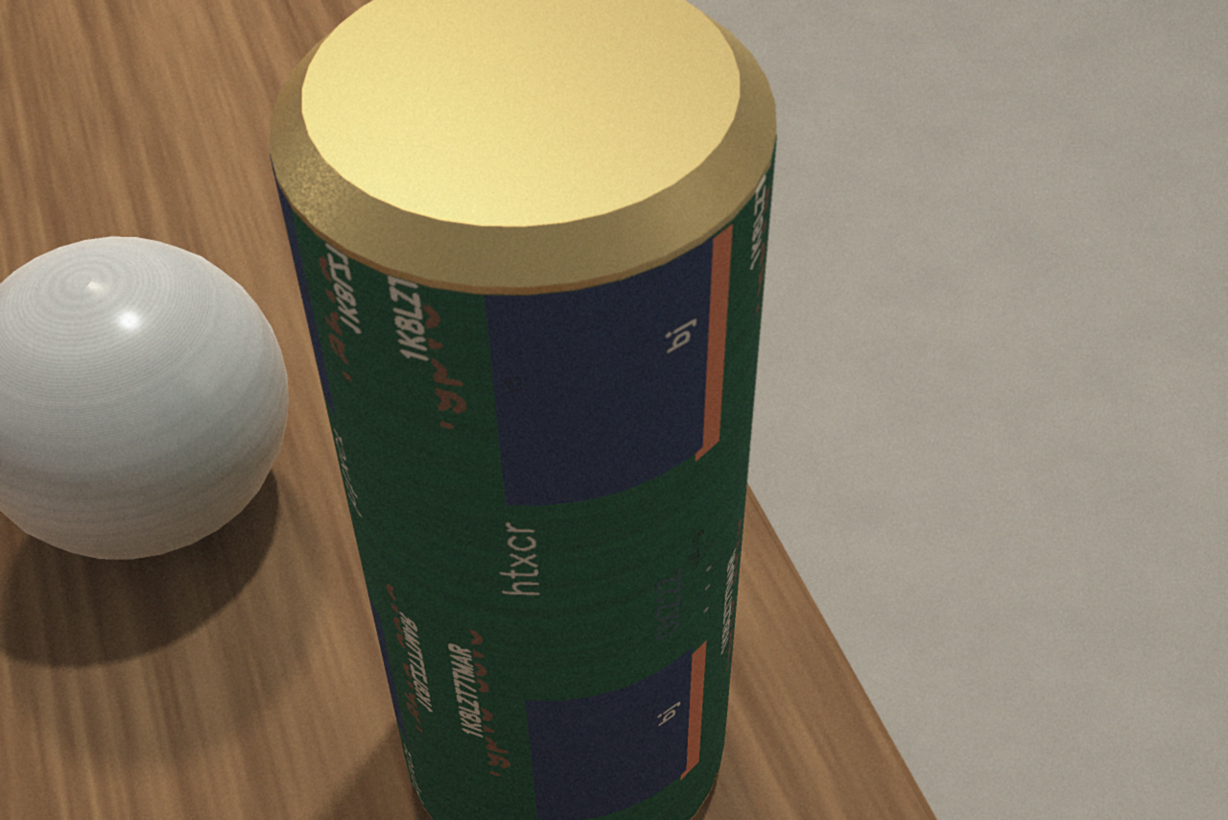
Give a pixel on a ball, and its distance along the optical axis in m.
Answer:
(133, 397), 0.246 m

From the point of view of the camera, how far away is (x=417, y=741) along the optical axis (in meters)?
0.225

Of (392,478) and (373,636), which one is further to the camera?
(373,636)

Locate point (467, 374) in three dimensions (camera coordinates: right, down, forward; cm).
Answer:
(-1.5, -0.3, 15.3)

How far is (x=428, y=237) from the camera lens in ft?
0.473

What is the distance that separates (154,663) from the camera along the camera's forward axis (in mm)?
269

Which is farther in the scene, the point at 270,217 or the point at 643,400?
the point at 270,217

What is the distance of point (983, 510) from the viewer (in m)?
1.050

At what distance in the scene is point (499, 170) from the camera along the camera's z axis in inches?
5.85

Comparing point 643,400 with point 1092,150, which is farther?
point 1092,150

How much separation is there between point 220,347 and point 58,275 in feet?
0.094

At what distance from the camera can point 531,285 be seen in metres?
0.143

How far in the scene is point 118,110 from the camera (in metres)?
0.374

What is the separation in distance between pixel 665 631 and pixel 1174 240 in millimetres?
1137

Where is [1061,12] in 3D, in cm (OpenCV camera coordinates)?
(42.0, -37.2, 144.1)

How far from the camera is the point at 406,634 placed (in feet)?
0.656

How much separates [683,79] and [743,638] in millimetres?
136

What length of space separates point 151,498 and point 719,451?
116mm
